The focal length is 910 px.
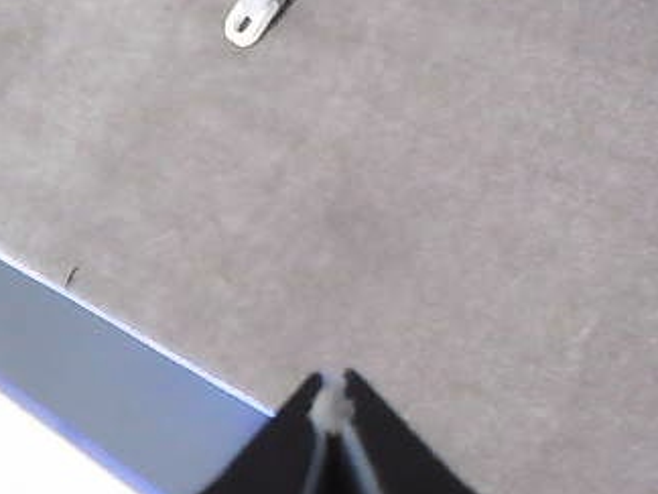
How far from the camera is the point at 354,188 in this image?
0.368 m

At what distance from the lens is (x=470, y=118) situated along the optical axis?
0.357 metres

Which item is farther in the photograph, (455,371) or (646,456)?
(455,371)

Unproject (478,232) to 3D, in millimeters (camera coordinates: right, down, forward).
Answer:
(56, -5, 342)

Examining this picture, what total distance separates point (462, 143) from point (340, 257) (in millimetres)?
65

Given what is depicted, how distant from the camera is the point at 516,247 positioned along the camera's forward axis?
33.5 cm

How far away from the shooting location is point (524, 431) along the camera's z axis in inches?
12.38

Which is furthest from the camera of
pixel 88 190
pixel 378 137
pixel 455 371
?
pixel 88 190

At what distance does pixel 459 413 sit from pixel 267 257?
103mm

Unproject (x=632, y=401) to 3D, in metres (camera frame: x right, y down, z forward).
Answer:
(0.100, 0.051, 0.304)

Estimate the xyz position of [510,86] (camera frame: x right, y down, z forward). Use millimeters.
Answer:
(71, -63, 354)

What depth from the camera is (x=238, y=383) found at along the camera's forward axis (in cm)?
36.2

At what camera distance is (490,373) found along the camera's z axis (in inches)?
12.81

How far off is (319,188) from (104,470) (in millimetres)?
144

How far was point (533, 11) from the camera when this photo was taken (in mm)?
360

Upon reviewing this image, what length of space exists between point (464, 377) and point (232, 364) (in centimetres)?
9.4

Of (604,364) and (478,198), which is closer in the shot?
(604,364)

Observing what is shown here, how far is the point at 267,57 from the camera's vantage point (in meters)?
0.404

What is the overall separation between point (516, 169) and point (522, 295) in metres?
0.049

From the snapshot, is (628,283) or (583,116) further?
(583,116)

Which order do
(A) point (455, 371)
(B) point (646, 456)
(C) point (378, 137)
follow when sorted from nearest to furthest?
(B) point (646, 456), (A) point (455, 371), (C) point (378, 137)

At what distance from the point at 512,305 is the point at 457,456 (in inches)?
2.22

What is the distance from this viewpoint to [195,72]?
41.7 cm
